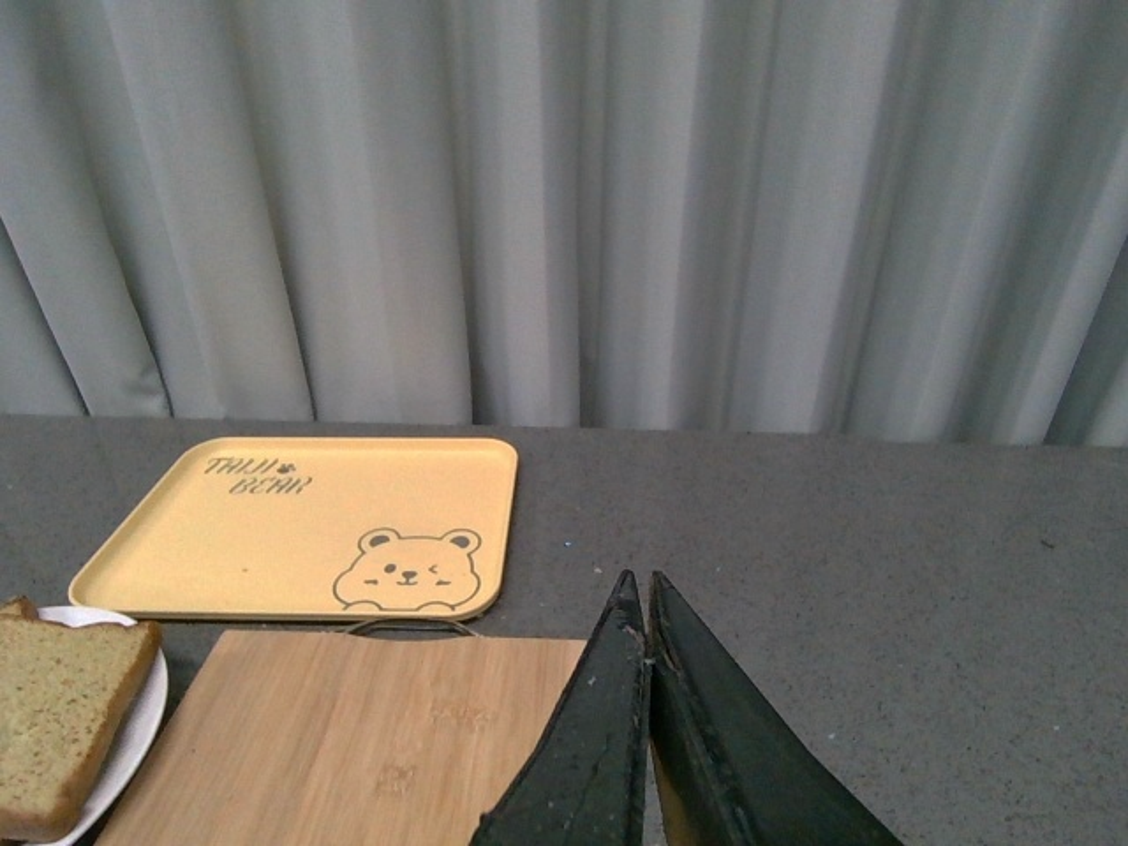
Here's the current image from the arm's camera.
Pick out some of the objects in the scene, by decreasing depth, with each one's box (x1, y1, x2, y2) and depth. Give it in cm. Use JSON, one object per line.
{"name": "gray curtain", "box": [0, 0, 1128, 444], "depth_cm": 63.2}
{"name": "yellow tray", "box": [69, 437, 516, 620], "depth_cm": 56.7}
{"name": "bread slice", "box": [0, 596, 37, 620], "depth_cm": 42.4}
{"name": "wooden cutting board", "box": [99, 631, 585, 846], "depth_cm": 38.7}
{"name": "white plate", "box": [39, 606, 167, 846], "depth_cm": 38.0}
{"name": "bread slice", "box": [0, 613, 160, 841], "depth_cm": 37.0}

